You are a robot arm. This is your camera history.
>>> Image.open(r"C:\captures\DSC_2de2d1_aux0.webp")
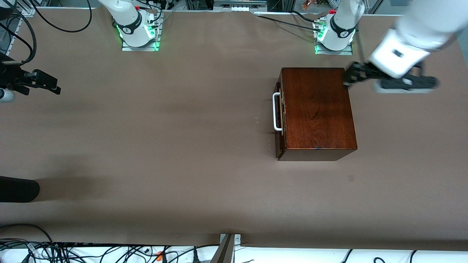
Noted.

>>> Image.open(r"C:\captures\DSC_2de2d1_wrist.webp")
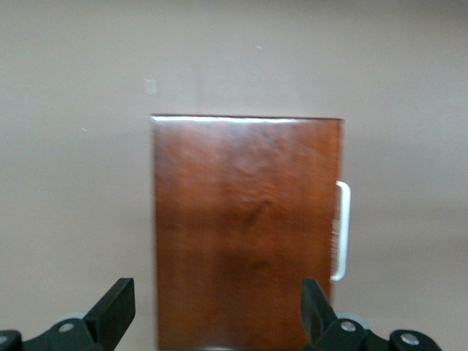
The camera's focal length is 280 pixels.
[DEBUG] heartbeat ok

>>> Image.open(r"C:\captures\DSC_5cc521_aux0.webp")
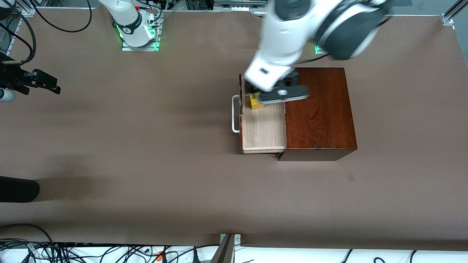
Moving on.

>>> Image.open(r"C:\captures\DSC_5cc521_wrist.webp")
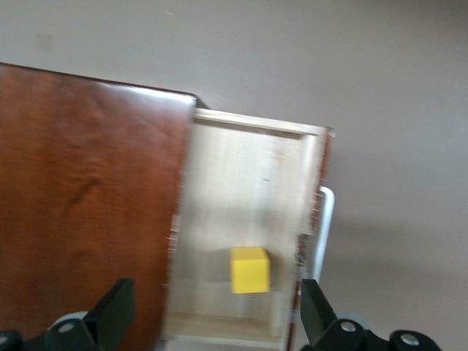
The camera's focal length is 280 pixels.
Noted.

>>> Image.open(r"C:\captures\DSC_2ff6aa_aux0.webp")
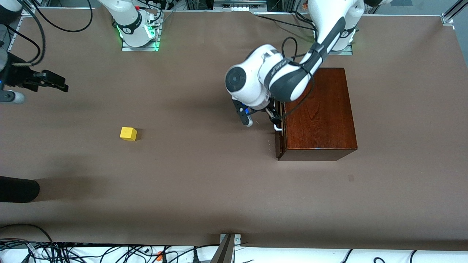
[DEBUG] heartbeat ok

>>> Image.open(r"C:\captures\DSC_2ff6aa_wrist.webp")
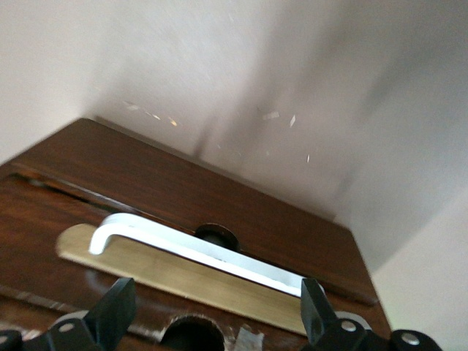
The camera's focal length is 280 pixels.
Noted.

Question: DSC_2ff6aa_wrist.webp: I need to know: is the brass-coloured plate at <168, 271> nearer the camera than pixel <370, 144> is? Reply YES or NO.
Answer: YES

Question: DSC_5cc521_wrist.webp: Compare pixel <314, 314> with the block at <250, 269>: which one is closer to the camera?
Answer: pixel <314, 314>

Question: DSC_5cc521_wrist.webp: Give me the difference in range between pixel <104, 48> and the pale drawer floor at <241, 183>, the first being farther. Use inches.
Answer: around 3 in

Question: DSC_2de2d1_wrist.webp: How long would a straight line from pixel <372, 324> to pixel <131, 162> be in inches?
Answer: around 25 in

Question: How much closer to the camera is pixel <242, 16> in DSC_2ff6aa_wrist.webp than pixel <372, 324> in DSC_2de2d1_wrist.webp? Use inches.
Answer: 16 in

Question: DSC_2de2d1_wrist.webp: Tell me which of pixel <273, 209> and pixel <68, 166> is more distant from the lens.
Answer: pixel <68, 166>

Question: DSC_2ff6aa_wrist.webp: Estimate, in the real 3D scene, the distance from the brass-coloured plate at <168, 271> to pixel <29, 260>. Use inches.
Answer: around 3 in

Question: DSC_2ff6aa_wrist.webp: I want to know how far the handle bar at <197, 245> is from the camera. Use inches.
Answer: around 7 in

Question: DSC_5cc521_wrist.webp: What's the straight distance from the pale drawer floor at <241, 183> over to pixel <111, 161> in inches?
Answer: around 7 in

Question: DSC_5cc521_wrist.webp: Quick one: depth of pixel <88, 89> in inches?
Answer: around 12 in

